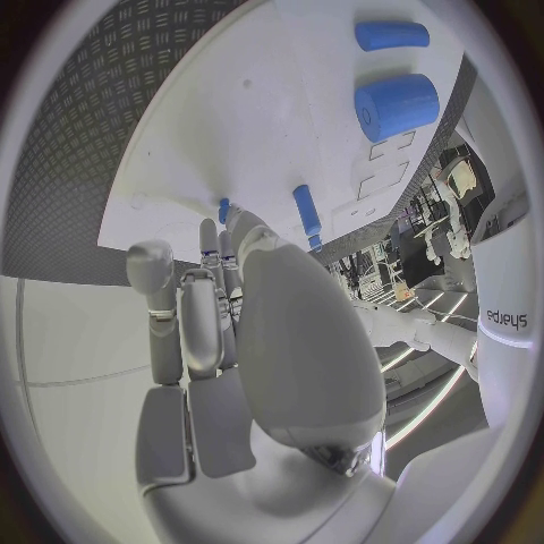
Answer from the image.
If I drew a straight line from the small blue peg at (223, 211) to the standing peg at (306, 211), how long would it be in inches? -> 2.9 inches
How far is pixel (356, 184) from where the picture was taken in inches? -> 5.9 inches
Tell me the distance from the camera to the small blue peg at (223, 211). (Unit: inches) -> 4.7 inches
